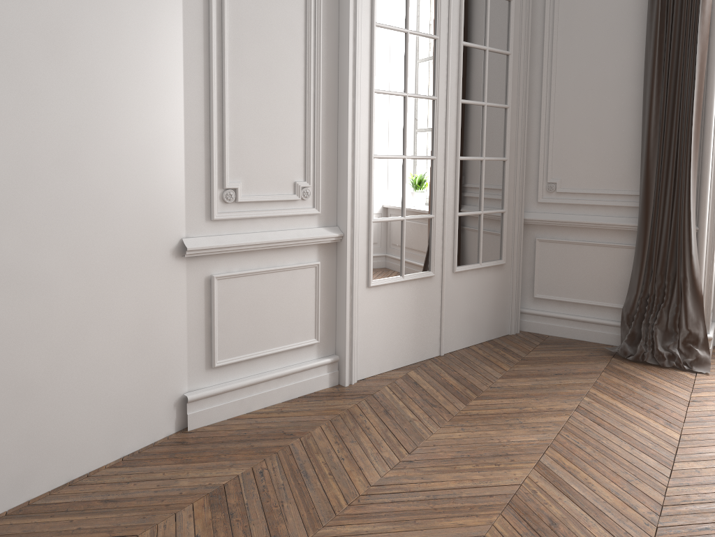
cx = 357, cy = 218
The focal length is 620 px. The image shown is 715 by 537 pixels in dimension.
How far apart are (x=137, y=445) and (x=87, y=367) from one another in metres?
0.43

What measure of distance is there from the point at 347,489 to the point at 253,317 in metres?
0.94

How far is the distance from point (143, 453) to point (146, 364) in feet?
1.11

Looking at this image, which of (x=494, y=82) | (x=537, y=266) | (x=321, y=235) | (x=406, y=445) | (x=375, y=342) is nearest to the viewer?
(x=406, y=445)

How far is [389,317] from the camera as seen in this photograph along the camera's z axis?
132 inches

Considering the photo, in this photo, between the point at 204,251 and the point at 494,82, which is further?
the point at 494,82

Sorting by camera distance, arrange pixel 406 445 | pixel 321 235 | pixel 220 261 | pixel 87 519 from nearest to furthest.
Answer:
pixel 87 519, pixel 406 445, pixel 220 261, pixel 321 235

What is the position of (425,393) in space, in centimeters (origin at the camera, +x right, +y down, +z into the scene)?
(34, 87, 308)

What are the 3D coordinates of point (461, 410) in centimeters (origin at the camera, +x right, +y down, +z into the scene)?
(48, 89, 286)

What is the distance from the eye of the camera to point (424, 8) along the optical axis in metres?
3.36

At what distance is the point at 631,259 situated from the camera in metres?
3.86

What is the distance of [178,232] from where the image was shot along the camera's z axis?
8.35 feet

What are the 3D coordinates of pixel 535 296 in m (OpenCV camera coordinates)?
(1.21, 0.53, 4.19)

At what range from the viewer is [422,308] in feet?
11.6

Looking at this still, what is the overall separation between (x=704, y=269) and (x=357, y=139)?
7.28 feet

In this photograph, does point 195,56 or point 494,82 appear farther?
point 494,82

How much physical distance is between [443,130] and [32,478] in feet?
8.40

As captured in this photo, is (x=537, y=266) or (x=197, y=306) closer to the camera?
(x=197, y=306)

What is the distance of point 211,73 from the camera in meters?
2.59

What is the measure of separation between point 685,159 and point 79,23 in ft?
10.5

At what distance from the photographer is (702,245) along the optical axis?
361 centimetres

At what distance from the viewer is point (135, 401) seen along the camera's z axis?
2.41 m

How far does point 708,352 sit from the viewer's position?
3.50 meters
